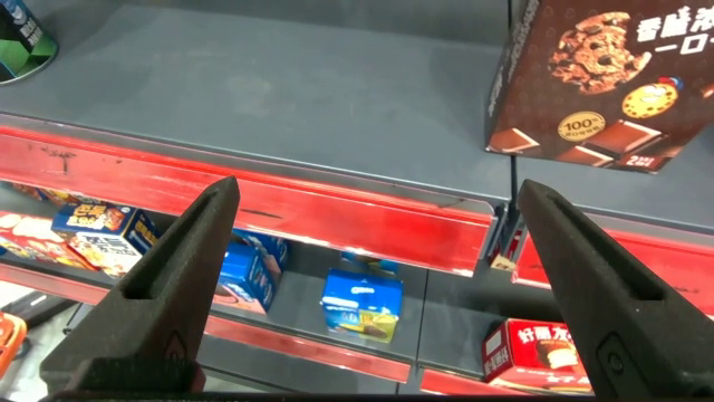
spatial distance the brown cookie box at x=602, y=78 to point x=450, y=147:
7.7 cm
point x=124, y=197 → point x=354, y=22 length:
20.4 cm
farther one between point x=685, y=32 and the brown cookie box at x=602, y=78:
the brown cookie box at x=602, y=78
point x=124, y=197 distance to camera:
23.7 cm
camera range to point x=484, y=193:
19.0 cm
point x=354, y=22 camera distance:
27.6 cm
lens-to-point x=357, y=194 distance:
19.5 cm
